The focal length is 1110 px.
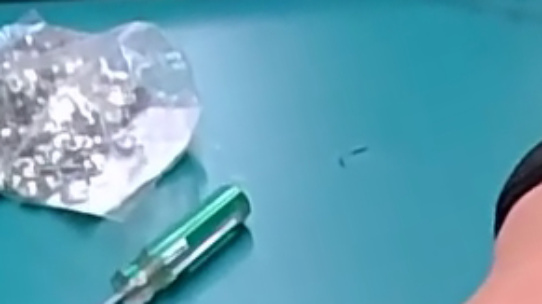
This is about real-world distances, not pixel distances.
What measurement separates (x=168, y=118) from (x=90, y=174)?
40mm

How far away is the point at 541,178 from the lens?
0.906 feet

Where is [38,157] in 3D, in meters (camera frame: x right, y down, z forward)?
(-0.084, 0.002, 0.395)

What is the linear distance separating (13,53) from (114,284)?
141 mm

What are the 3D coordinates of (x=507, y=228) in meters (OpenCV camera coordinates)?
(0.058, 0.019, 0.272)

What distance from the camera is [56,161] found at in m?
0.395

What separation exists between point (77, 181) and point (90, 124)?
3.1 centimetres

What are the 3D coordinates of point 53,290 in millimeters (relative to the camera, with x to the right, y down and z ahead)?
(-68, 43, 345)

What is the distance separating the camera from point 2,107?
41.2cm

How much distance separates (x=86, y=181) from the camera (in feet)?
1.280

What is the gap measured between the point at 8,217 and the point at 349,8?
0.674ft

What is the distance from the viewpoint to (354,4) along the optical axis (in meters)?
0.516

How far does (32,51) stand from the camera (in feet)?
1.450

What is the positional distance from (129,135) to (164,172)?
0.026 metres

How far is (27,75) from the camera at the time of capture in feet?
1.393

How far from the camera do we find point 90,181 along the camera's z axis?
0.390 meters

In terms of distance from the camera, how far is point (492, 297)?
239mm
